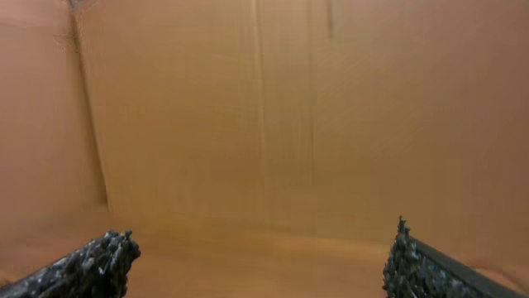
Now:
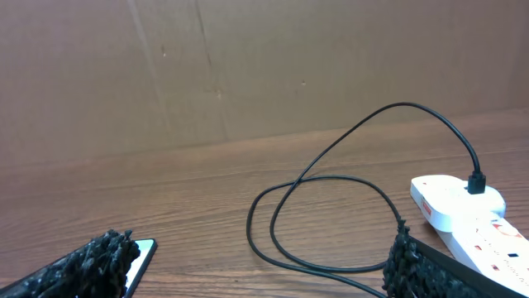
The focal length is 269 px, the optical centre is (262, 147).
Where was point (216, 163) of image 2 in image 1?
[305, 259]
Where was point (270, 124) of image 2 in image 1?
[357, 230]
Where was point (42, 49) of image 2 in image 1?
[191, 136]
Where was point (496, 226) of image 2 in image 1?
out of view
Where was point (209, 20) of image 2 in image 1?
[320, 138]
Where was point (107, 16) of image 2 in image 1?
[242, 122]
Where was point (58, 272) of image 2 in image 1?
on the gripper
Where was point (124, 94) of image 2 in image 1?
[238, 178]
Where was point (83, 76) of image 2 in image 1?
[212, 159]
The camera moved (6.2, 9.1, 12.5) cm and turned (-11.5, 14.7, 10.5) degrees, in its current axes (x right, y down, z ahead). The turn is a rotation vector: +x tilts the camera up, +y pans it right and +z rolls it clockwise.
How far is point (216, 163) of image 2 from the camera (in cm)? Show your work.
In image 1: (305, 259)
Lens distortion: small
Corrected for the turn = (305, 259) rotated by (11.5, -14.7, -10.5) degrees = (249, 196)
Disparity in x = 249 - 216 = 33 px
Pixels from centre = 249 - 262 = -13 px
Depth = (focal length · move right - pixels from centre · move ahead) / disparity = (269 · 6.2 - (-13) · 12.5) / 33 = (1667.8 - (-162.5)) / 33 = 1830.3 / 33 = 55.5 cm
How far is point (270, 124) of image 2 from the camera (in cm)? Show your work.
In image 1: (357, 230)
Lens distortion: small
Corrected for the turn = (357, 230) rotated by (11.5, -14.7, -10.5) degrees = (290, 160)
Disparity in y = 160 - 124 = 36 px
Pixels from centre = 160 - 147 = 13 px
Depth = (focal length · move down - pixels from centre · move ahead) / disparity = (269 · 9.1 - 13 · 12.5) / 36 = (2447.9 - 162.5) / 36 = 2285.4 / 36 = 63.5 cm
